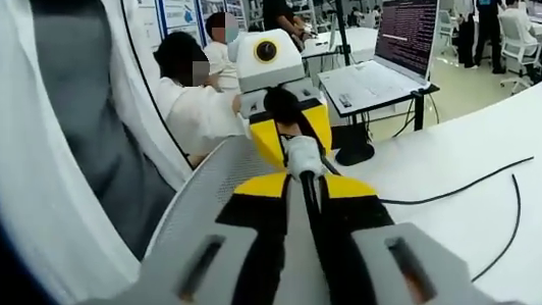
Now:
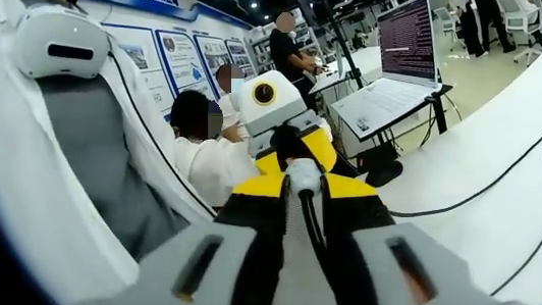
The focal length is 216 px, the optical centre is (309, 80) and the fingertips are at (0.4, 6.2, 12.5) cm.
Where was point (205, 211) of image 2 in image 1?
[179, 159]
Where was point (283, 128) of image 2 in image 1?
[278, 91]
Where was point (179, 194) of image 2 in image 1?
[154, 139]
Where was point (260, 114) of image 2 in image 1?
[257, 71]
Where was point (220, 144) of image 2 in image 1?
[205, 92]
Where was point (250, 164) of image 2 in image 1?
[234, 119]
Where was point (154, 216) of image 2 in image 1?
[125, 158]
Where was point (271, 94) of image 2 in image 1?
[273, 53]
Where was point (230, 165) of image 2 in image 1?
[212, 115]
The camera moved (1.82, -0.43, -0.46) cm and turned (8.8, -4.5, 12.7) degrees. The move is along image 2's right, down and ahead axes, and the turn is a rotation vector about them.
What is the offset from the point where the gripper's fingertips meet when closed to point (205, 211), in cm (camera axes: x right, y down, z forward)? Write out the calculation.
Same point in image 1: (179, 159)
Lens distortion: too large to triangulate
Depth by eye ≈ 25.0 cm
Right of the camera ≈ -15.5 cm
Down from the camera ≈ 19.6 cm
From the fingertips = (right, down, depth) - fingertips = (-15.5, 19.6, 25.0) - (0.4, 6.2, 12.5) = (-15.9, 13.4, 12.5) cm
Between the fingers? no
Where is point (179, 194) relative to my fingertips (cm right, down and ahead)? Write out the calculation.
Same point in image 1: (154, 139)
Lens distortion: too large to triangulate
Depth by eye ≈ 23.6 cm
Right of the camera ≈ -18.6 cm
Down from the camera ≈ 16.4 cm
From the fingertips = (right, down, depth) - fingertips = (-18.6, 16.4, 23.6) - (0.4, 6.2, 12.5) = (-19.0, 10.2, 11.1) cm
Between the fingers? no
